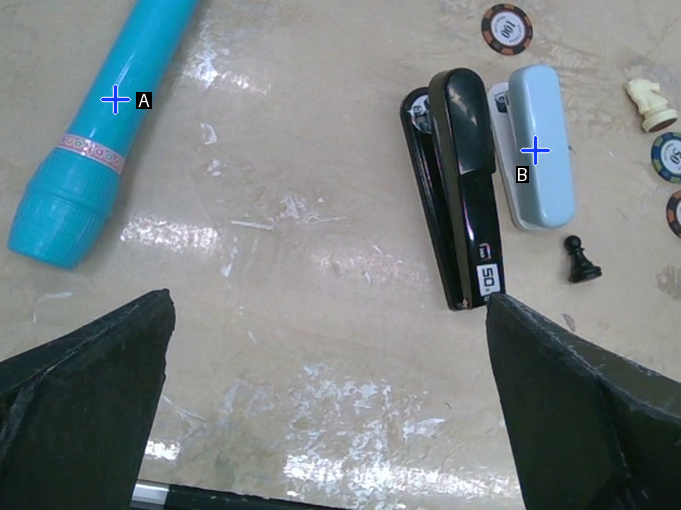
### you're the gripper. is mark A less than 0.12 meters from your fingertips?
No.

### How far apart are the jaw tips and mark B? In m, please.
About 0.231 meters.

